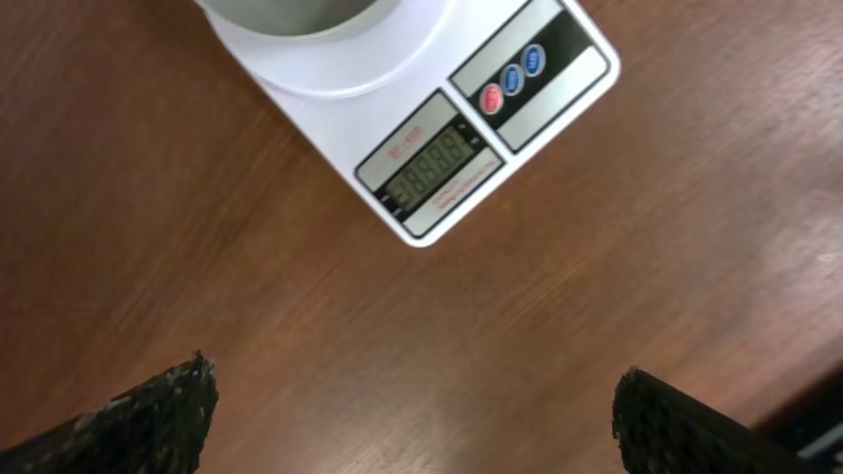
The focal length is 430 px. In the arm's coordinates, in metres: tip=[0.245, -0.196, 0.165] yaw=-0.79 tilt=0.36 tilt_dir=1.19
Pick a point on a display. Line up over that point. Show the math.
Display: pixel (440, 158)
Going straight down, the gripper lands at: (462, 258)
Offset right in the picture ≈ -0.012 m
Offset up in the picture ≈ 0.059 m
Picture right, in the arm's axes = (cos(yaw), sin(yaw)) = (cos(-0.79), sin(-0.79)) = (0.704, -0.710)
Picture up, in the arm's axes = (-sin(yaw), cos(yaw)) = (0.710, 0.704)
Move = offset right * picture right + offset up * picture up = -0.012 * (0.704, -0.710) + 0.059 * (0.710, 0.704) = (0.033, 0.050) m
New position = tip + move = (0.245, -0.196) + (0.033, 0.050) = (0.278, -0.146) m
Length of the move = sqrt(0.033^2 + 0.050^2) = 0.060 m
Lined up to begin with (within 0.02 m)? 0.060 >= 0.02, so no
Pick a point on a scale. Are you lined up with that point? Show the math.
Scale: pixel (431, 99)
Going straight down, the gripper lands at: (462, 258)
Offset right in the picture ≈ -0.017 m
Offset up in the picture ≈ 0.091 m
Picture right, in the arm's axes = (cos(yaw), sin(yaw)) = (cos(-0.79), sin(-0.79)) = (0.704, -0.710)
Picture up, in the arm's axes = (-sin(yaw), cos(yaw)) = (0.710, 0.704)
Move = offset right * picture right + offset up * picture up = -0.017 * (0.704, -0.710) + 0.091 * (0.710, 0.704) = (0.053, 0.076) m
New position = tip + move = (0.245, -0.196) + (0.053, 0.076) = (0.298, -0.120) m
Length of the move = sqrt(0.053^2 + 0.076^2) = 0.093 m
Lined up (within 0.02 m)? 0.093 >= 0.02, so no
